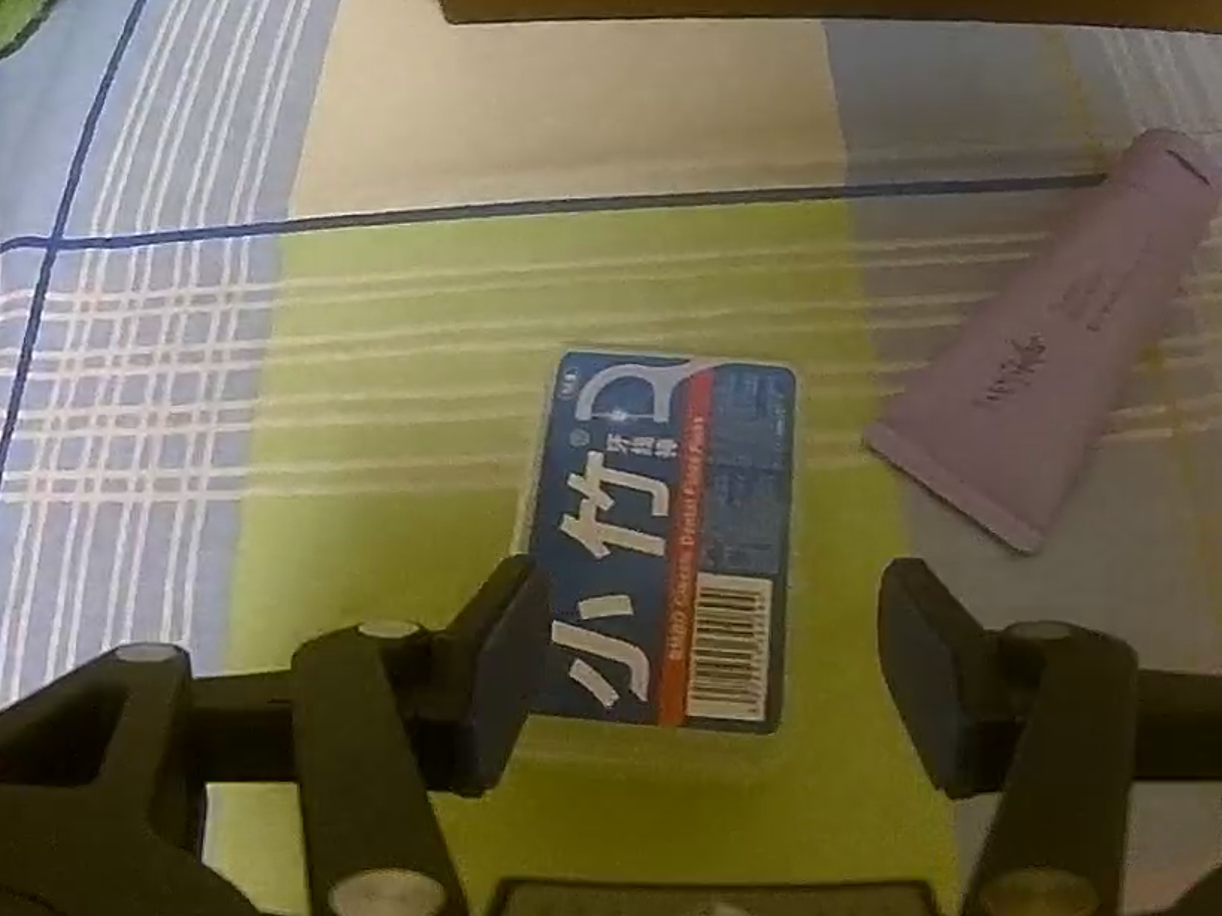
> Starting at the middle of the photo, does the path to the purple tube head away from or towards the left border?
Away from
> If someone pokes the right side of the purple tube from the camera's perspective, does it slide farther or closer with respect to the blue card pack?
Closer
